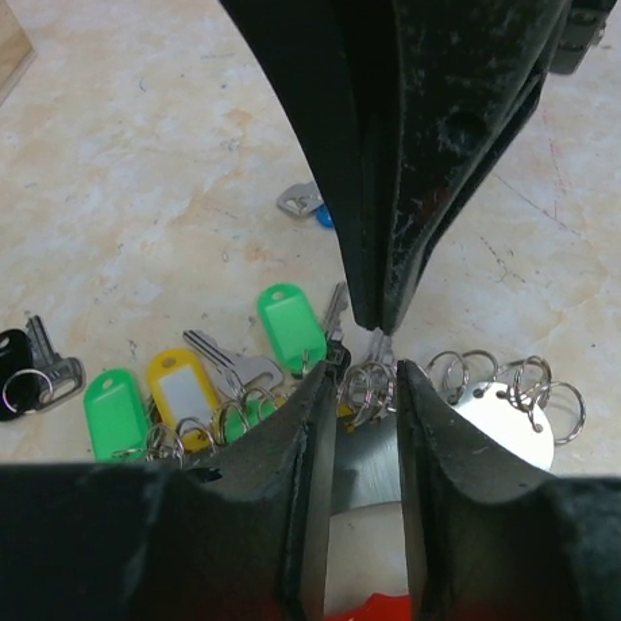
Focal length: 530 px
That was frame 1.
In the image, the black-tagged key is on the left.
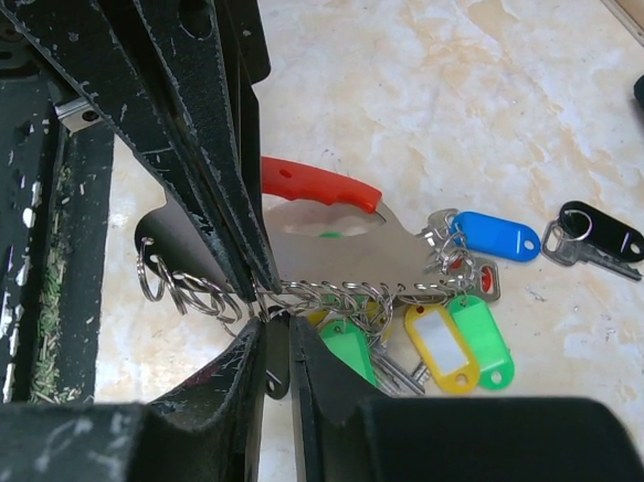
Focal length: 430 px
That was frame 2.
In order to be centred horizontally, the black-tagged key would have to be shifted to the left.
